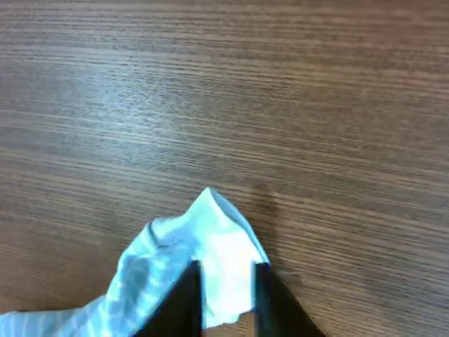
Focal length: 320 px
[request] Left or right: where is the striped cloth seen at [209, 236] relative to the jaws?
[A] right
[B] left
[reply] [B] left
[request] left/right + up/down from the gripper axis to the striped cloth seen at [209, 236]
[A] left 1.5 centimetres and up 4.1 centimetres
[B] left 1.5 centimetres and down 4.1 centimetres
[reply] [B] left 1.5 centimetres and down 4.1 centimetres
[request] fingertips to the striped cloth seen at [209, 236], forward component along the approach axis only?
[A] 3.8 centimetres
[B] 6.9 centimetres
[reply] [B] 6.9 centimetres
